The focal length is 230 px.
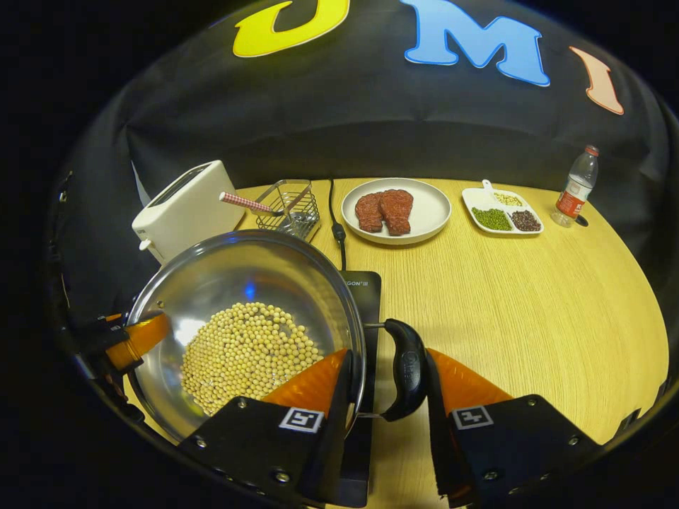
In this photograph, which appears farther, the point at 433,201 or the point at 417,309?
the point at 433,201

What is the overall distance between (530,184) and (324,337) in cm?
63.4

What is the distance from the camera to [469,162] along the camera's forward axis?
43.5 centimetres

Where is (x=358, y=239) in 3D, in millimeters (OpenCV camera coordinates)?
(31, -29, 384)

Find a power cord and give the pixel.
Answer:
[335,227]

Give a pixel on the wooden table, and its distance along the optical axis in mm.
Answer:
(530, 318), 214 mm

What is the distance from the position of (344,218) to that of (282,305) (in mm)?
214

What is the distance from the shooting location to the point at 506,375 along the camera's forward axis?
0.174 meters

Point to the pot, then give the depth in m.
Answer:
[240, 275], 0.234 m

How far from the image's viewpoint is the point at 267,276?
0.224 m

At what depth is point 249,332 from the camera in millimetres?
206

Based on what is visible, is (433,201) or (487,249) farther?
(433,201)

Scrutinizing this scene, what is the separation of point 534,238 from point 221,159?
0.797 metres

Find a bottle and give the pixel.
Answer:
(578, 186)

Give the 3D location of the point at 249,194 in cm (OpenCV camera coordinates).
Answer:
(-26.3, -19.0, 59.4)

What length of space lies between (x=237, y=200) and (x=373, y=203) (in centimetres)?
24.0

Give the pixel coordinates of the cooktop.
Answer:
(362, 293)

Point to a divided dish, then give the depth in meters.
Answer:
(503,212), 0.354 meters

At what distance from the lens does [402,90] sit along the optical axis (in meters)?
0.343

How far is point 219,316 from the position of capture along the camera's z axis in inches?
8.85

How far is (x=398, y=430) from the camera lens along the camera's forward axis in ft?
0.506

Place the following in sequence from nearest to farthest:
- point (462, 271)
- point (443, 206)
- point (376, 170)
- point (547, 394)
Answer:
point (547, 394), point (462, 271), point (443, 206), point (376, 170)

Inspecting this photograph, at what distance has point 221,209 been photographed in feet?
1.310
